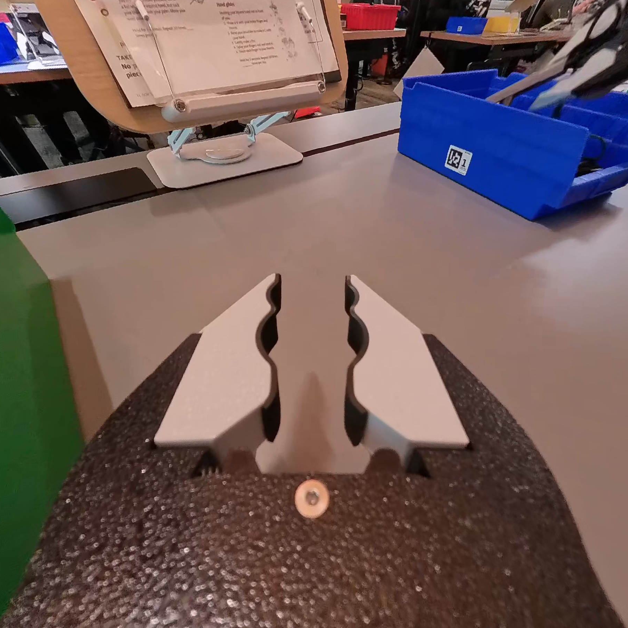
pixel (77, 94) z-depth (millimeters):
1152
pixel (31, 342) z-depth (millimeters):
168
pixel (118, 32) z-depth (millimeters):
255
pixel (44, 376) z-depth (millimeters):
164
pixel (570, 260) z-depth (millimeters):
295
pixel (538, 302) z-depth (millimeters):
253
